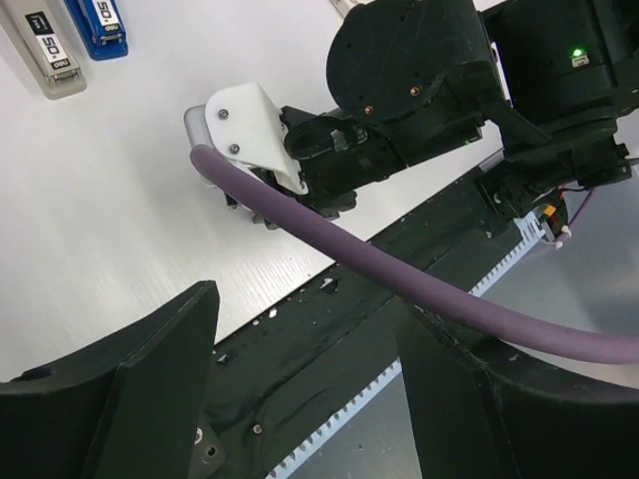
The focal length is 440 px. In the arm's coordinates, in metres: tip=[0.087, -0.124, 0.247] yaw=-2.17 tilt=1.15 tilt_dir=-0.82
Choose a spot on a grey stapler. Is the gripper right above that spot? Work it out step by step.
Grey stapler: pixel (42, 40)
Spot straight below the gripper: (178, 320)
Gap right in the picture ≈ -0.118 m
Gap up in the picture ≈ 0.194 m
Picture right, in the arm's axes = (cos(yaw), sin(yaw)) = (cos(-2.17), sin(-2.17)) = (-0.564, -0.826)
Picture up, in the arm's axes = (-sin(yaw), cos(yaw)) = (0.826, -0.564)
Move = gap right * picture right + gap up * picture up = -0.118 * (-0.564, -0.826) + 0.194 * (0.826, -0.564) = (0.227, -0.012) m
New position = tip + move = (0.087, -0.124) + (0.227, -0.012) = (0.314, -0.136) m
Length of the move = sqrt(0.227^2 + (-0.012)^2) = 0.227 m
Lined up (within 0.02 m)? 0.227 >= 0.02, so no
